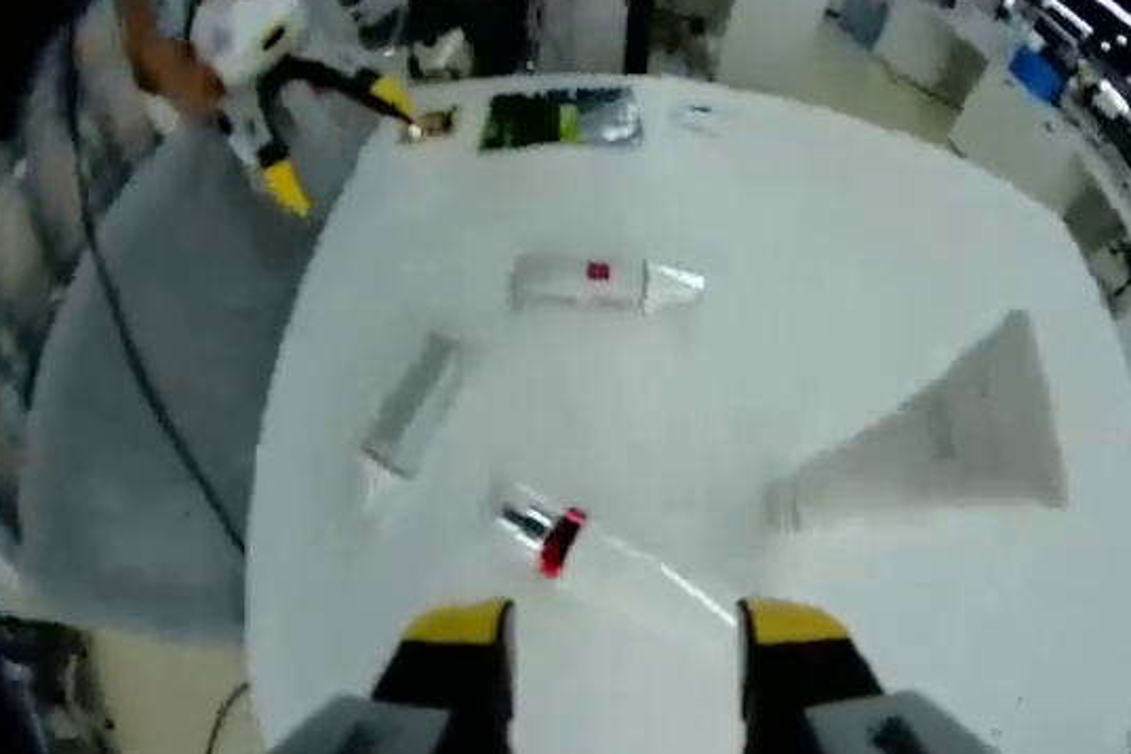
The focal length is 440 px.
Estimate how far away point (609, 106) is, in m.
0.38
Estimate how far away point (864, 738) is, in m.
0.04
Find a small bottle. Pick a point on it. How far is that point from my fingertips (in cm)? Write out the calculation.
Where the fingertips would meet: at (665, 587), depth ≈ 12.8 cm
Small bottle: at (643, 285), depth ≈ 26.6 cm
Ahead = object depth - fingertip depth = 26.6 - 12.8 = 13.8 cm
Right of the fingertips ≈ -0.2 cm
Down from the fingertips ≈ -13.1 cm
Distance = √(ahead² + right² + down²) = √(13.8² + (-0.2)² + (-13.1)²) = 19.0 cm
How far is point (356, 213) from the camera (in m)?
0.31
